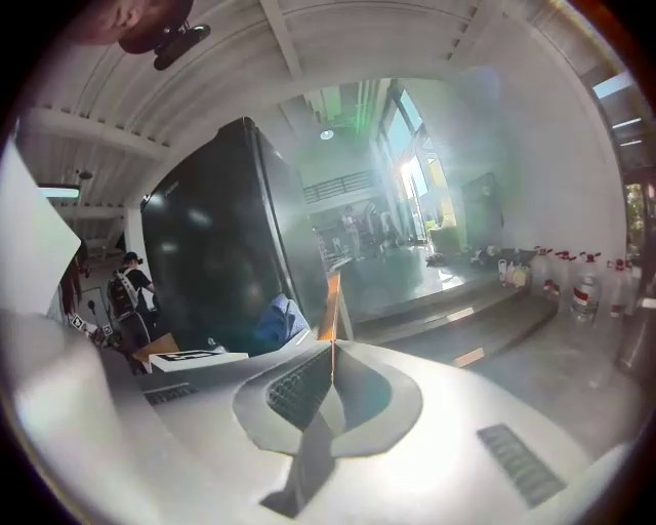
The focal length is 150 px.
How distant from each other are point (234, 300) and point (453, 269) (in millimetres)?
2424

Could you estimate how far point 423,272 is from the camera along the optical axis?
6.837 feet

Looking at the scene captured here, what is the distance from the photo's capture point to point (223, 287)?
0.838ft

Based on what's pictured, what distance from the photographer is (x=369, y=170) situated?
5620 mm

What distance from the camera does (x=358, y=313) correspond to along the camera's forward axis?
147.2 cm

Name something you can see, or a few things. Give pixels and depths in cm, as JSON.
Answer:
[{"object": "fridge", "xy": [220, 255], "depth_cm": 24.6}, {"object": "cloth", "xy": [275, 321], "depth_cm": 22.0}]

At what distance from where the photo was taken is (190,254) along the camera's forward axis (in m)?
0.246

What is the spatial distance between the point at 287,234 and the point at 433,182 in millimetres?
4019

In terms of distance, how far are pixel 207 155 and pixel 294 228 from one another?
0.252m

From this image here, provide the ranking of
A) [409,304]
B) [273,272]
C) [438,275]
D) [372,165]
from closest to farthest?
1. [273,272]
2. [409,304]
3. [438,275]
4. [372,165]

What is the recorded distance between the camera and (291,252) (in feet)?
1.064

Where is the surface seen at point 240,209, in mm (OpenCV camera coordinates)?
(-156, -92, 233)

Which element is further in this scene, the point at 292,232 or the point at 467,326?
the point at 467,326

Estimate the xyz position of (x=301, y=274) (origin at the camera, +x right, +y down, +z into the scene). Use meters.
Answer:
(-0.071, 0.024, 0.359)

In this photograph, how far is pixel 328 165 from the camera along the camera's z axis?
5.633 metres

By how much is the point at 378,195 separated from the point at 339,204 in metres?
1.587

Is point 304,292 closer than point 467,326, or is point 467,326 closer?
point 304,292

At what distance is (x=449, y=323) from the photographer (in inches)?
40.12
